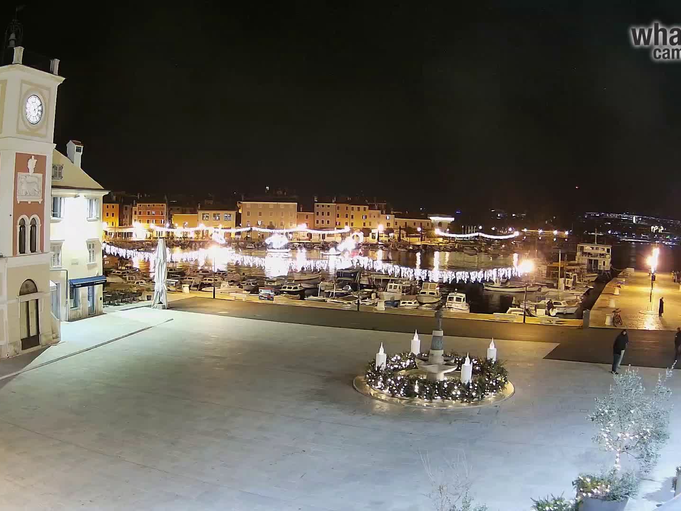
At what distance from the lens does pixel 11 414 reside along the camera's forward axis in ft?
42.7

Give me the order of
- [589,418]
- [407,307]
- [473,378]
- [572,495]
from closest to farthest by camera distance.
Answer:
[572,495], [589,418], [473,378], [407,307]

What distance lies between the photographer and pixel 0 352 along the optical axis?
17630mm

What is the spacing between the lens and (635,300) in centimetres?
3534

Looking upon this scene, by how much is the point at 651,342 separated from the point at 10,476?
20226 millimetres

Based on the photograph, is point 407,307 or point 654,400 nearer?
point 654,400

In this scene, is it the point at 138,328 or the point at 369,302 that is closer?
the point at 138,328

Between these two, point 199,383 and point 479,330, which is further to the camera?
point 479,330

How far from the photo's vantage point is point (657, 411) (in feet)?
32.5

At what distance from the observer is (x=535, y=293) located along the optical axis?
54121mm

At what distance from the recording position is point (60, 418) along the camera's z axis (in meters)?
12.8

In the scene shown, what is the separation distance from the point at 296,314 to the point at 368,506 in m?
18.0

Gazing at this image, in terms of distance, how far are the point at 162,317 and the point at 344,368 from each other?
1092 cm

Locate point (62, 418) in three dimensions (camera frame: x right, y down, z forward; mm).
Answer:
(-6320, 3716, 12723)

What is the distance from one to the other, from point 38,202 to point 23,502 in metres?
13.1

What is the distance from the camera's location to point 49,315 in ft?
64.5

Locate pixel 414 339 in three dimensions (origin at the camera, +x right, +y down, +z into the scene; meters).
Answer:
(2.04, 2.33, 16.18)

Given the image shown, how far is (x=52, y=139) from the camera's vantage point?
64.3ft

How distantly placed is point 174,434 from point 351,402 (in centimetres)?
439

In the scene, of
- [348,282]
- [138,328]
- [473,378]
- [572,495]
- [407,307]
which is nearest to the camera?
[572,495]

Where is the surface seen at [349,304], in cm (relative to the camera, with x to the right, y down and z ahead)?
(56, 330, 3893)

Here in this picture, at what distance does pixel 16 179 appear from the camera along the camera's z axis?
60.5 ft

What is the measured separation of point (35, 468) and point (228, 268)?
62281mm
